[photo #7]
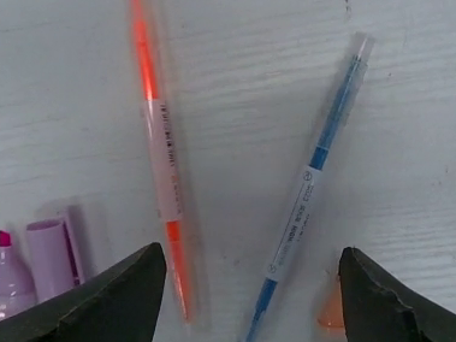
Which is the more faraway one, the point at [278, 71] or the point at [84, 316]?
point at [278, 71]
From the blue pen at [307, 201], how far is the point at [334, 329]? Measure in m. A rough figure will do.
0.05
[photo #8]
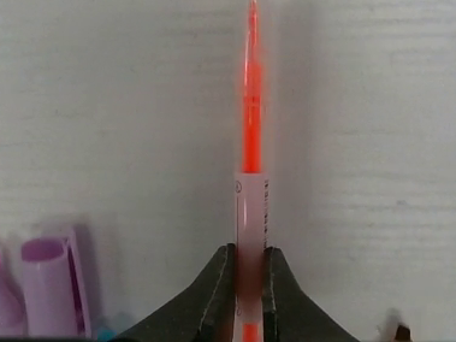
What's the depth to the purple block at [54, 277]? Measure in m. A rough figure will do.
0.15
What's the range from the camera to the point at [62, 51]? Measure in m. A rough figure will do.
0.15
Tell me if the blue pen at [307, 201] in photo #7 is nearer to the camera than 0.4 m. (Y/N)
Y
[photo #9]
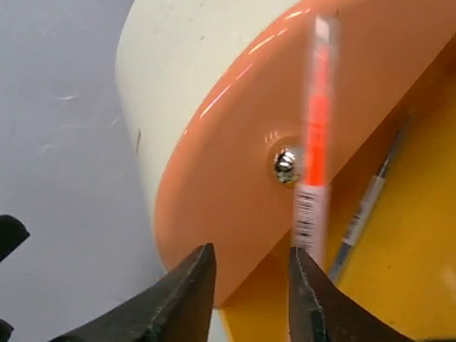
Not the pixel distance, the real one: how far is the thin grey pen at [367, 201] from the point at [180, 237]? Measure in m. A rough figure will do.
0.13
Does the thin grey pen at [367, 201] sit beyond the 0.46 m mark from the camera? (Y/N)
N
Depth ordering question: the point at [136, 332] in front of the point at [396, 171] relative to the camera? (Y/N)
Y
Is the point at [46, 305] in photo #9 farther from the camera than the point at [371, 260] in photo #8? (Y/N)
Y
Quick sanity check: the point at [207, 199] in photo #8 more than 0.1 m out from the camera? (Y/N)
Y
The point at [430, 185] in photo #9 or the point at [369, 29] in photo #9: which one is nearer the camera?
point at [369, 29] in photo #9
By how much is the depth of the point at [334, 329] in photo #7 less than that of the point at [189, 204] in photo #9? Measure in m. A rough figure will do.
0.03
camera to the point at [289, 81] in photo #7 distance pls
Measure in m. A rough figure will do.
0.19
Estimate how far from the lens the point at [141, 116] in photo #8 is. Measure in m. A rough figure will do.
0.15
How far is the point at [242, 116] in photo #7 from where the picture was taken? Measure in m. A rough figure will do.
0.19
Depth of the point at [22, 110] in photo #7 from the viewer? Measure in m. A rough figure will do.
0.20
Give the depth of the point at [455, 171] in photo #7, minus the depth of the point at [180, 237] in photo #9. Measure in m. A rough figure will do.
-0.05
